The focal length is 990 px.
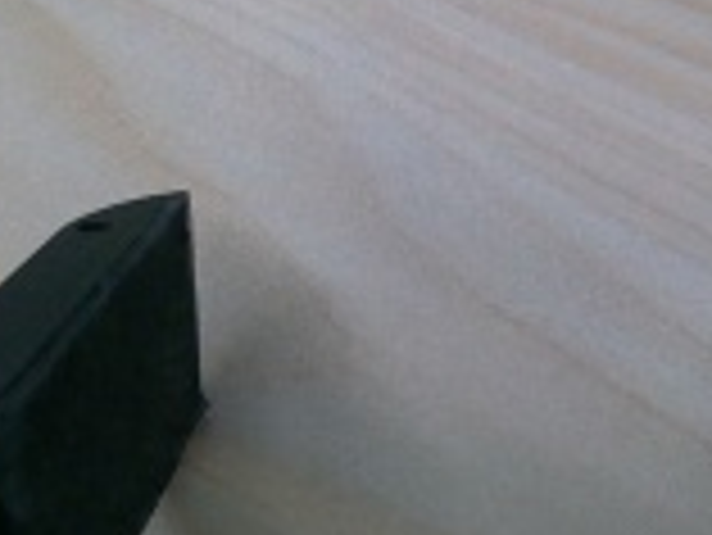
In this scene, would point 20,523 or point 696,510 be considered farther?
point 696,510

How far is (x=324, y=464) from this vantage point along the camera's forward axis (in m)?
0.101

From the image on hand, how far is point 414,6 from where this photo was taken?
0.126m

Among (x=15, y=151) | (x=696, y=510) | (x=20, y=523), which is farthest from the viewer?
(x=15, y=151)

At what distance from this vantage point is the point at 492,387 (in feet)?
0.338

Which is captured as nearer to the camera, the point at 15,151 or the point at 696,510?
the point at 696,510

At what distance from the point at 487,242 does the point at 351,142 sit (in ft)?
0.068

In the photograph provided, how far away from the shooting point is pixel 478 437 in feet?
0.331

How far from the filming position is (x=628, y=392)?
0.101 meters

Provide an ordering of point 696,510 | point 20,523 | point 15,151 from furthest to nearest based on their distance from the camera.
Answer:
1. point 15,151
2. point 696,510
3. point 20,523

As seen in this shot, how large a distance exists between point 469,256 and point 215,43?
0.144 feet

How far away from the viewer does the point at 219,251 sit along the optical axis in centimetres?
11.3

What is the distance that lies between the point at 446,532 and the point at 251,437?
2.2 cm

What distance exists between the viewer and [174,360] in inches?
3.45

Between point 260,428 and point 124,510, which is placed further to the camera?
point 260,428

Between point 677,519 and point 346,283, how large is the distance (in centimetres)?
4.2

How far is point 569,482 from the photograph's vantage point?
9.8cm

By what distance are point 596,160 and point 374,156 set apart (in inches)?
1.03

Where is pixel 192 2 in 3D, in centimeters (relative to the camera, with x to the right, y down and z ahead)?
(-2.1, -3.5, 12.9)

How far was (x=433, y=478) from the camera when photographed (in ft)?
0.328

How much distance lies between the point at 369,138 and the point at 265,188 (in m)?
0.014

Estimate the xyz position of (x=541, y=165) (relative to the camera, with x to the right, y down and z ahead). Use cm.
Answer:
(2.2, -1.2, 11.4)

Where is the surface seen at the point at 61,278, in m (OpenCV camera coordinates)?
(-0.021, 0.001, 0.073)
